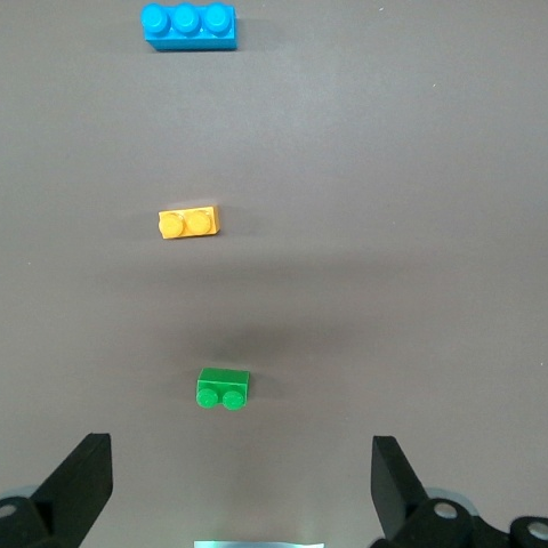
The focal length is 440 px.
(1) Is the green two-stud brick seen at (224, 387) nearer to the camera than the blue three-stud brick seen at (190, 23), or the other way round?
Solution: The blue three-stud brick.
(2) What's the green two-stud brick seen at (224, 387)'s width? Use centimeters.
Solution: 6.4 centimeters.
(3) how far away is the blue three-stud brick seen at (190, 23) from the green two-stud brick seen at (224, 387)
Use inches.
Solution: 16.0 inches.
